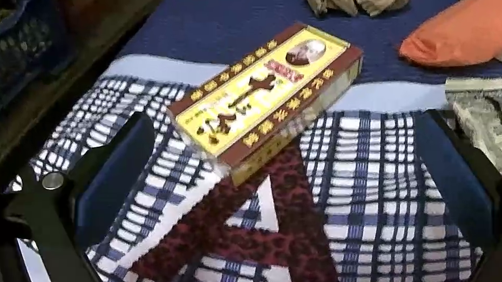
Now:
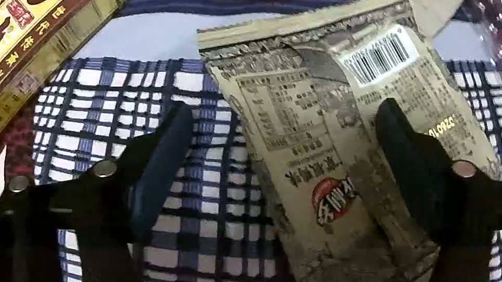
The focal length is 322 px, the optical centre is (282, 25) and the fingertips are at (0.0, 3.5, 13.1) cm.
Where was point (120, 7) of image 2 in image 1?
[357, 77]
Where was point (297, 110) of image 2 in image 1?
[494, 135]
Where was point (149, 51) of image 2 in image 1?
[393, 106]
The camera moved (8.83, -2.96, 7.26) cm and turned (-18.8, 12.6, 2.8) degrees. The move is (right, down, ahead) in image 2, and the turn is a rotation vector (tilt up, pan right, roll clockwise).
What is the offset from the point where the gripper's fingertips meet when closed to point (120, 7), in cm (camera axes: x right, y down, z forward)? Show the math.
Match in image 1: (357, 77)
Lens distortion: too large to triangulate
Depth by eye ~ 15.4 cm
Right of the camera ~ -8.6 cm
Down from the camera ~ -1.0 cm
From the fingertips = (right, down, depth) - fingertips = (-8.6, -1.0, 15.4) - (0.0, 3.5, 13.1) = (-8.6, -4.5, 2.3) cm
Would closing now pinch that exact spot? no
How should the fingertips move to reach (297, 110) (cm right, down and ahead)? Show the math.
Match in image 1: (494, 135)
Lens distortion: too large to triangulate
Depth by eye ~ 11.1 cm
Right of the camera = (x - centre x) * depth / focal length = (297 - 282) * 11.1 / 322 = 0.5 cm
Down from the camera = (y - centre y) * depth / focal length = (110 - 25) * 11.1 / 322 = 2.9 cm
From the fingertips = (right, down, depth) - fingertips = (0.5, 2.9, 11.1) - (0.0, 3.5, 13.1) = (0.5, -0.6, -2.0) cm
Would closing now pinch that exact spot? yes
